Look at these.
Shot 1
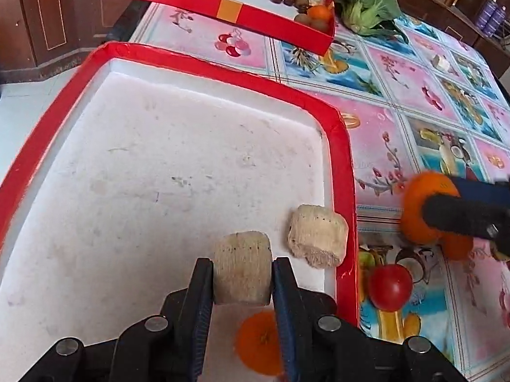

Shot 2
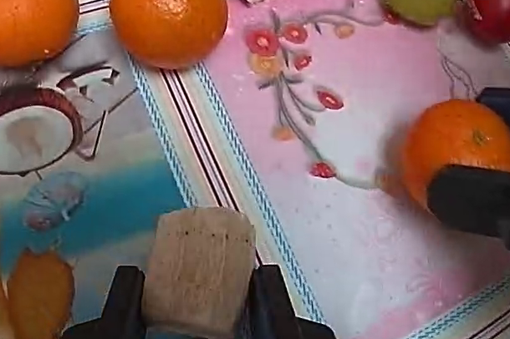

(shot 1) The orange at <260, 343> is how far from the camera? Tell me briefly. 0.125 metres from the camera.
